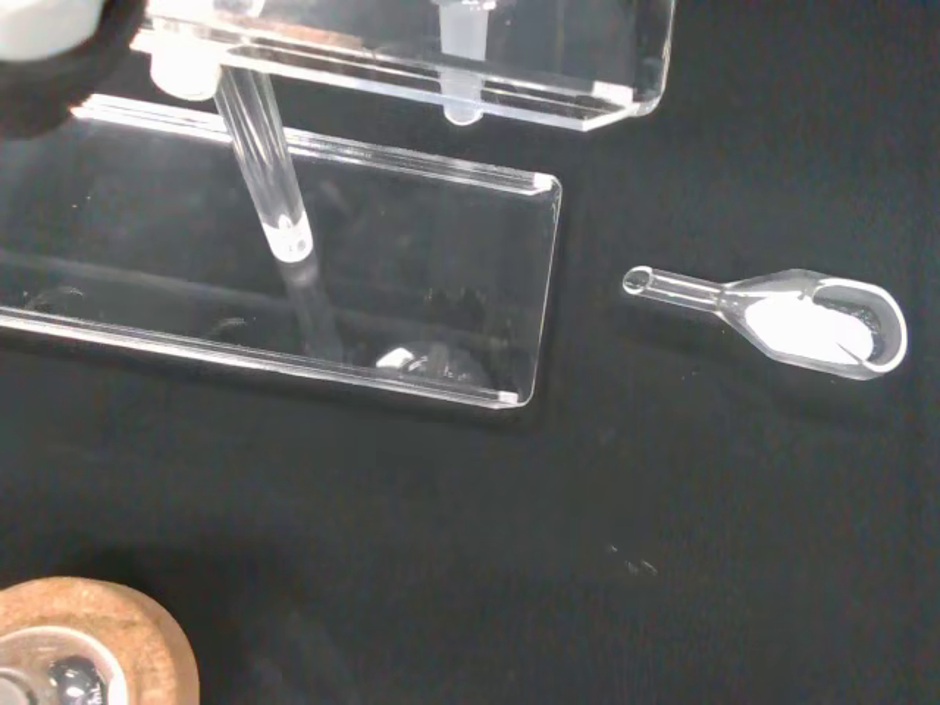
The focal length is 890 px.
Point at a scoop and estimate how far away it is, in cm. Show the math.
Position in the image: (802, 317)
Edges: (624, 275), (908, 343)
Span in pixels = sqrt((908 - 624)**2 + (343 - 275)**2) = 292 px
True span ~ 10.7 cm
Distance from the camera = focal length * true span / span in pixels = 890 * 10.7 / 292 = 32.6 cm
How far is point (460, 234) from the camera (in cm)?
35.1
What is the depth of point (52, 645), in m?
0.27
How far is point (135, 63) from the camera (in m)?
0.36
